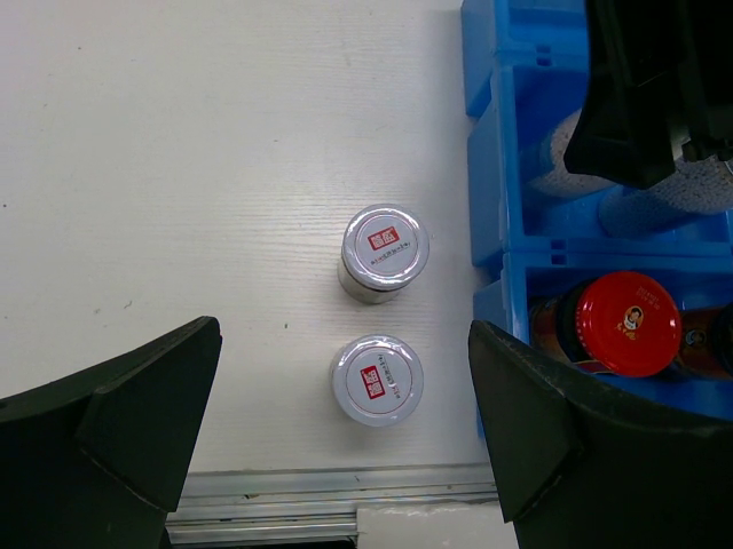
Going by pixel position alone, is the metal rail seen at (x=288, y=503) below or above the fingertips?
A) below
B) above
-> A) below
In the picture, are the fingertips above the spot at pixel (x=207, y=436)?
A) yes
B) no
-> A) yes
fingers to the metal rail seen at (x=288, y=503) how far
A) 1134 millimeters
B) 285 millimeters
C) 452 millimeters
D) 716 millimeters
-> B) 285 millimeters
